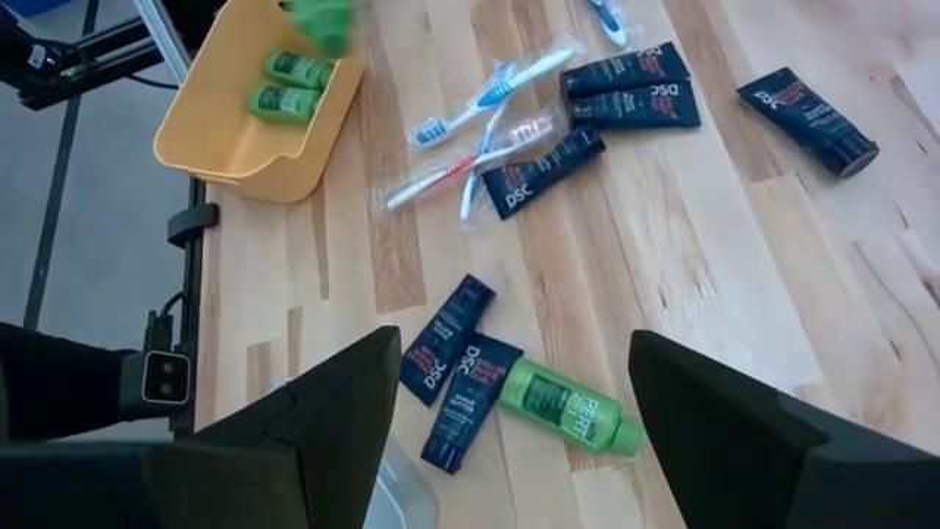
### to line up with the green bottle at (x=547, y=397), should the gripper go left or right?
Right

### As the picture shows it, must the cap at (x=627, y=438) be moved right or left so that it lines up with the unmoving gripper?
Left

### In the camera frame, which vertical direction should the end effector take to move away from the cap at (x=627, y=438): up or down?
Up

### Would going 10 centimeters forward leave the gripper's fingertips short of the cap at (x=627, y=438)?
Yes

